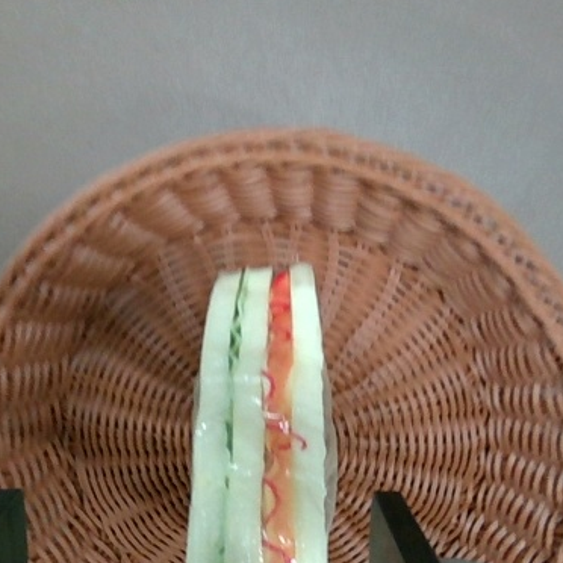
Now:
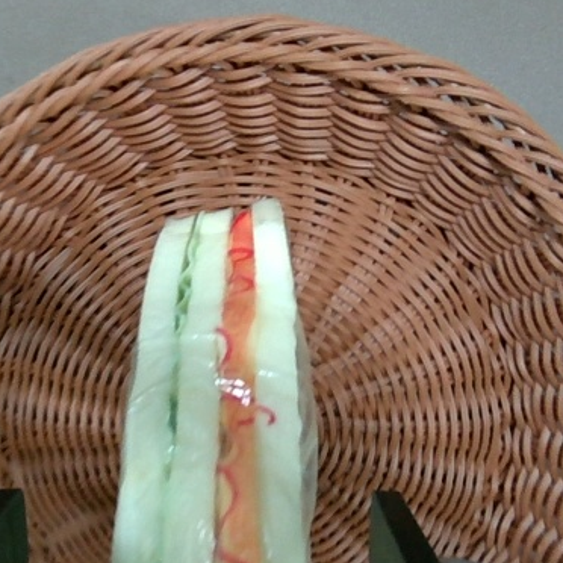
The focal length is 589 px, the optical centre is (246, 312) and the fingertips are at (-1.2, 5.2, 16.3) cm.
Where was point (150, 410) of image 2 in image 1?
[213, 435]
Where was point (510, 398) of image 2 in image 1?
[486, 427]
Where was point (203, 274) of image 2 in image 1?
[250, 325]
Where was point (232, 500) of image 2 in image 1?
[274, 505]
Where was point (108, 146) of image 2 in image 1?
[175, 212]
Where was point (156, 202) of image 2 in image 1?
[209, 255]
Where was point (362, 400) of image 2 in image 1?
[367, 423]
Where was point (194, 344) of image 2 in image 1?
[245, 383]
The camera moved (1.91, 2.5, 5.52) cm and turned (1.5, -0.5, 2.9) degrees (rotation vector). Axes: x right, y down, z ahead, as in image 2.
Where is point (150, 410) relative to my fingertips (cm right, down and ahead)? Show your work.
Same point in image 1: (213, 435)
Lens distortion: small
Corrected for the turn = (213, 435) rotated by (-1.5, 0.5, -2.9) degrees = (225, 453)
Parallax in x = 225 - 150 = 75 px
Pixels from centre = 225 - 246 = -21 px
Depth = (focal length * move right - pixels from centre * move ahead) / parallax = (589 * 1.91 - (-21) * 5.52) / 75 = (1124.99 - (-115.92)) / 75 = 1240.91 / 75 = 16.5 cm
Right of the camera = (x - centre x) * depth / focal length = (150 - 246) * 16.5 / 589 = -2.7 cm
Down from the camera = (y - centre y) * depth / focal length = (410 - 312) * 16.5 / 589 = 2.7 cm
From the fingertips = (right, down, depth) - fingertips = (-2.7, 2.7, 16.5) - (-1.2, 5.2, 16.3) = (-1.5, -2.5, 0.2) cm
Would the fingertips close on that exact spot? no
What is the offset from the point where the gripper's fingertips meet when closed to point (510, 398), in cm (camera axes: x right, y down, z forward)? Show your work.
Same point in image 1: (486, 427)
Lens distortion: small
Corrected for the turn = (486, 427) rotated by (-1.5, 0.5, -2.9) degrees = (499, 431)
Parallax in y = 431 - 398 = 33 px
Pixels from centre = 431 - 312 = 119 px
Depth = (focal length * move down - pixels from centre * move ahead) / parallax = (589 * 2.5 - 119 * 5.52) / 33 = (1472.5 - 656.88) / 33 = 815.62 / 33 = 24.7 cm
Right of the camera = (x - centre x) * depth / focal length = (510 - 246) * 24.7 / 589 = 11.1 cm
Down from the camera = (y - centre y) * depth / focal length = (398 - 312) * 24.7 / 589 = 3.6 cm
From the fingertips = (right, down, depth) - fingertips = (11.1, 3.6, 24.7) - (-1.2, 5.2, 16.3) = (12.3, -1.6, 8.4) cm
Would the fingertips close on that exact spot? no
